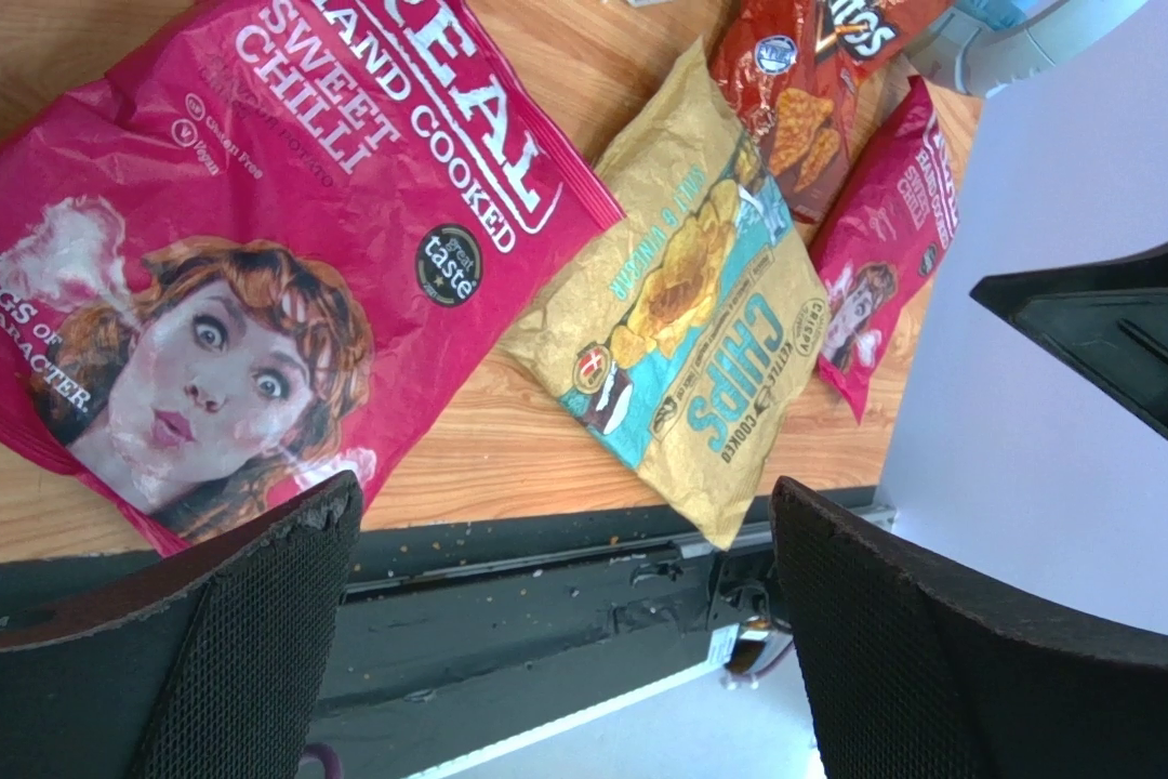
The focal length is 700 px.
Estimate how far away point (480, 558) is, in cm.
41.7
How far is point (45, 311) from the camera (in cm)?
20.6
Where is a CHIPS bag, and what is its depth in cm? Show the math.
Position in the image: (247, 250)
Edge pixels: (114, 67), (378, 489)
Size in the image = sqrt((378 - 114)^2 + (489 - 67)^2) = 498 px
Real size ≈ 16.9 cm
Depth = focal length * real size / size in the image = 700 * 16.9 / 498 = 23.8 cm
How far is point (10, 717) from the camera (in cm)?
5.6
